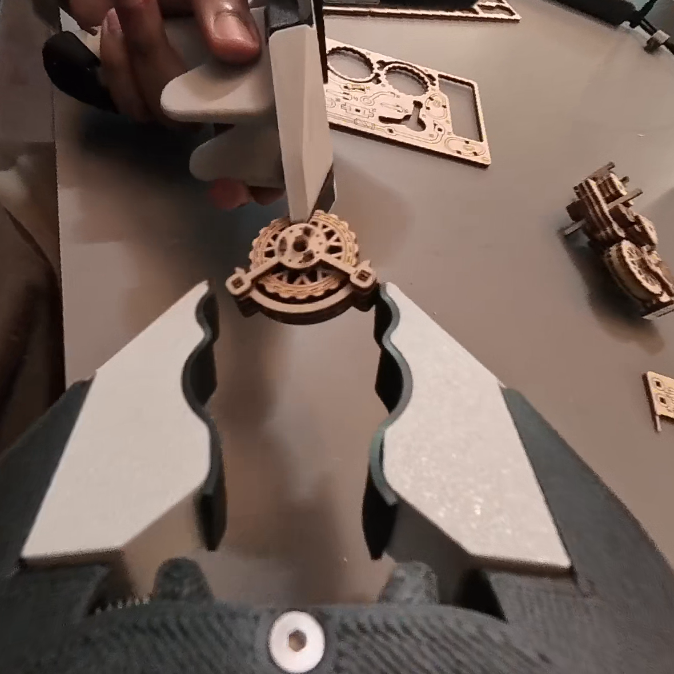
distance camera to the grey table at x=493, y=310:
24.4cm.
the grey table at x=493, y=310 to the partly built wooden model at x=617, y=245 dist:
8.3cm.
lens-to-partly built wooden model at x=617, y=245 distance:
26.3cm.
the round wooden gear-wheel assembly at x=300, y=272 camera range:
13.7cm.
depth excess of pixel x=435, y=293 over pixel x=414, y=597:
17.8cm.
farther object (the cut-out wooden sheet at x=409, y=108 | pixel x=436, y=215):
The cut-out wooden sheet at x=409, y=108.
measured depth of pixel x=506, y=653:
5.2cm.
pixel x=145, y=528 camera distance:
6.4cm.
